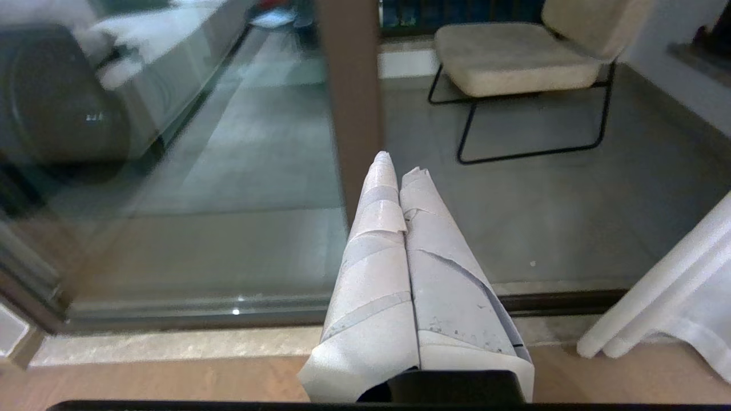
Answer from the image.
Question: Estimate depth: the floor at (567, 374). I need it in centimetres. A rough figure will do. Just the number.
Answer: 94

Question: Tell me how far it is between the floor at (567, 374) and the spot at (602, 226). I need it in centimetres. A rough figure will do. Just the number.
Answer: 61

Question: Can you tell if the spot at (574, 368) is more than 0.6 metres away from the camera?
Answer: yes

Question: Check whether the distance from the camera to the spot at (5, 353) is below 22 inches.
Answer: no

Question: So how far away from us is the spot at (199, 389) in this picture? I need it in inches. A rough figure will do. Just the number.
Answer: 38

